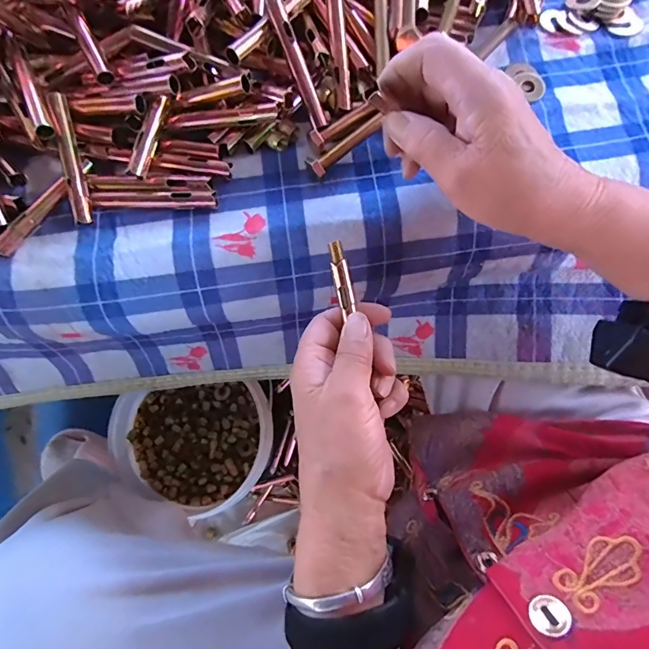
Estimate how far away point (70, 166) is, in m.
0.28
